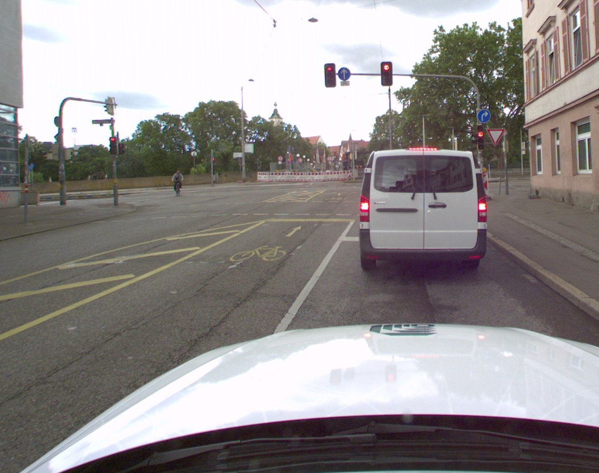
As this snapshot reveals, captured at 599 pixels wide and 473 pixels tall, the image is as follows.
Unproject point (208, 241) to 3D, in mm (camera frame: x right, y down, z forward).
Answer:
(-1831, 45, 9581)

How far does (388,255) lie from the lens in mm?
5385

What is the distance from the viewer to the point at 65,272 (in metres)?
7.50

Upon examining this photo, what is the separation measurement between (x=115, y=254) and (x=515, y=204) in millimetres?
12684

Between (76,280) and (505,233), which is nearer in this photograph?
(76,280)

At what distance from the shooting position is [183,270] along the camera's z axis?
277 inches

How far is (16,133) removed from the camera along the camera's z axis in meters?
22.7

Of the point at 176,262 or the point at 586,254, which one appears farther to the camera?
the point at 176,262

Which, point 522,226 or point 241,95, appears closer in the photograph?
point 522,226

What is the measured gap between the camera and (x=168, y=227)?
12388 millimetres

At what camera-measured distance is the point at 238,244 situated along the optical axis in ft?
29.8

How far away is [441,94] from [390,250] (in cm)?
3724

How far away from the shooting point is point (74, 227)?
1468 centimetres

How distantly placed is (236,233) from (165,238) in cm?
152

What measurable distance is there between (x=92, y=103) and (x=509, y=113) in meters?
41.0

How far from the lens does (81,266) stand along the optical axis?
7.86m

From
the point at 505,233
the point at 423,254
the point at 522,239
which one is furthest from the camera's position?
the point at 505,233

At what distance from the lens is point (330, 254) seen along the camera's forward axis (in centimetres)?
754

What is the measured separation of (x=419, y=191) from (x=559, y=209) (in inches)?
364

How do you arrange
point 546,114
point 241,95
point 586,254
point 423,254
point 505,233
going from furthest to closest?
point 241,95 → point 546,114 → point 505,233 → point 586,254 → point 423,254

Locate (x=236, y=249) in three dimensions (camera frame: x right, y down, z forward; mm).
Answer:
(-1117, 208, 8522)

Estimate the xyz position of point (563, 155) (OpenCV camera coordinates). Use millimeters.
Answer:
(9597, -2788, 12476)

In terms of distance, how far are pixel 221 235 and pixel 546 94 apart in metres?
13.2
